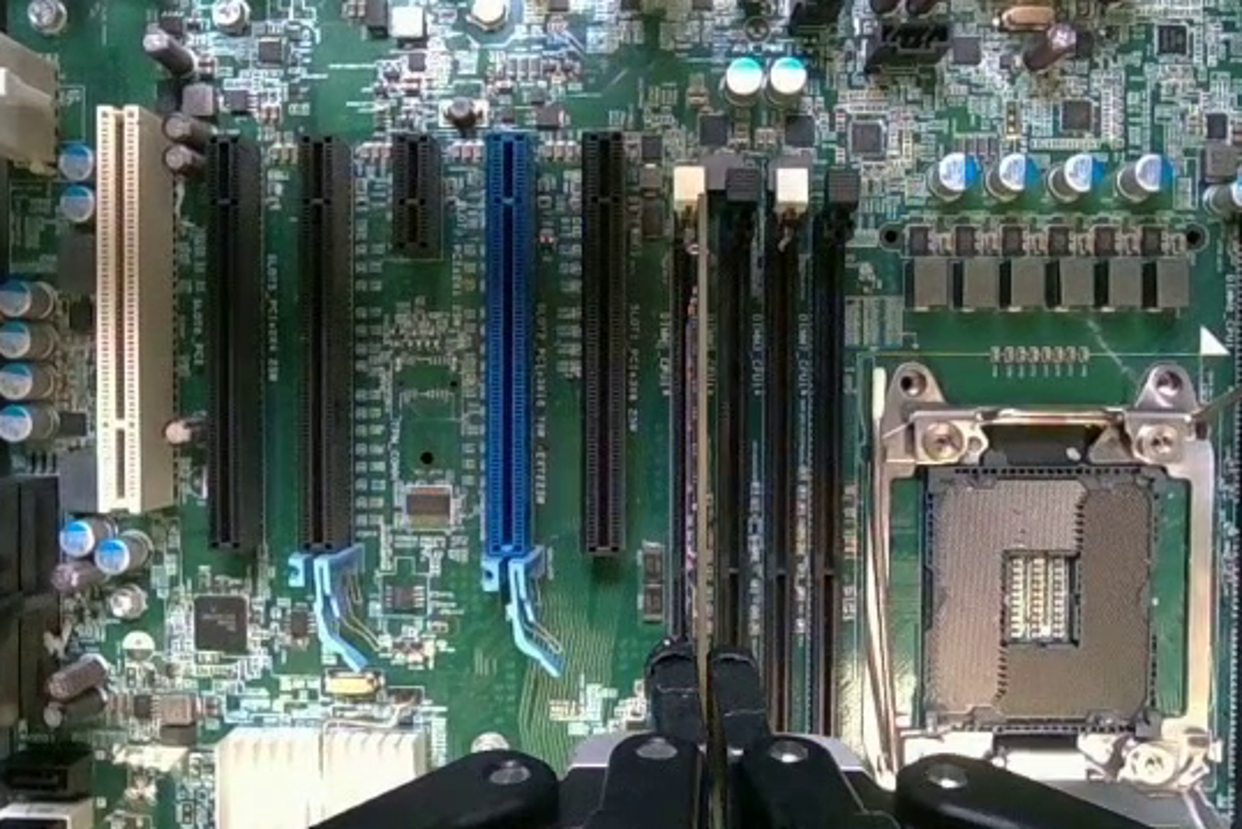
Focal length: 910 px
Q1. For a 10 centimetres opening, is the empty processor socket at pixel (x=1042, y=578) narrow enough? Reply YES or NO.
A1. YES

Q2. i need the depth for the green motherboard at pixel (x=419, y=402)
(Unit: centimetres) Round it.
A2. Approximately 20 centimetres.

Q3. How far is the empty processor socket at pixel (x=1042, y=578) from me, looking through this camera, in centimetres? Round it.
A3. 20 centimetres.

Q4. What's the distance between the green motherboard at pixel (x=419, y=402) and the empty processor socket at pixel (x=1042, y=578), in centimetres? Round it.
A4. About 14 centimetres.

